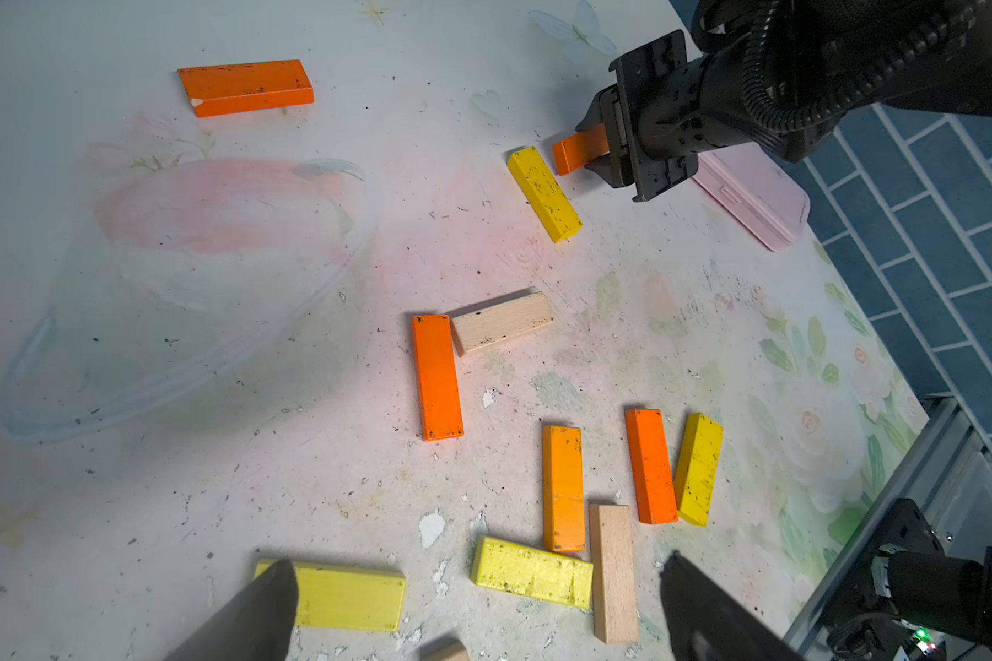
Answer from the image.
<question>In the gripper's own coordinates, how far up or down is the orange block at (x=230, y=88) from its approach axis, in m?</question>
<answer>Up: 0.13 metres</answer>
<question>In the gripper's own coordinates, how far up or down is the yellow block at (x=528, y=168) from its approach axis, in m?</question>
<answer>Up: 0.07 metres</answer>
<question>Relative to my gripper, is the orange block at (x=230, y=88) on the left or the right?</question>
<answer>Left</answer>
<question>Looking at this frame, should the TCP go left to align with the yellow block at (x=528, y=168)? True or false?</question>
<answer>False</answer>
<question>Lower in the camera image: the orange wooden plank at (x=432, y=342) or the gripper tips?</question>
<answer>The gripper tips</answer>
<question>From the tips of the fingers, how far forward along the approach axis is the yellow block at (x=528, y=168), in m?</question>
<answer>0.32 metres</answer>
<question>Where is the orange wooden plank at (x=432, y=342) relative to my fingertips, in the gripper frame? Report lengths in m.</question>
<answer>Left: 0.04 metres, down: 0.04 metres, forward: 0.19 metres</answer>
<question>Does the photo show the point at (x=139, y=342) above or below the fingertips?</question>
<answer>Above</answer>
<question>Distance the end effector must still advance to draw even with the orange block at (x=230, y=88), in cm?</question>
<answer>27 centimetres</answer>
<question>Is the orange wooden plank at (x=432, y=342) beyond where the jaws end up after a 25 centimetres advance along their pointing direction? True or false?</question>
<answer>False</answer>
